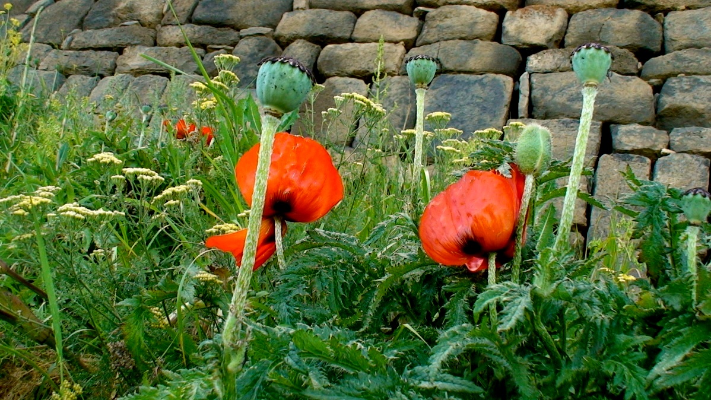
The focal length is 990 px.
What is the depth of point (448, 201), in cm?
68.7
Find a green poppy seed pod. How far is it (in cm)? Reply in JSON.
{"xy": [282, 85], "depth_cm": 57.7}
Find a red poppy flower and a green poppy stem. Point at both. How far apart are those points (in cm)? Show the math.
Red poppy flower: at (473, 219), depth ≈ 66.0 cm
Green poppy stem: at (577, 167), depth ≈ 62.8 cm
Gap in the image plane ≈ 7.0 cm
Depth gap = 66.0 - 62.8 = 3.2 cm
Straight-line distance = √(gap in the image plane² + depth gap²) = √(7.0² + 3.2²) = 7.7 cm
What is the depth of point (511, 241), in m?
0.67
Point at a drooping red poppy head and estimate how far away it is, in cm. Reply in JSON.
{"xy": [294, 179], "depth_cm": 73.7}
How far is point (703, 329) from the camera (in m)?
0.62
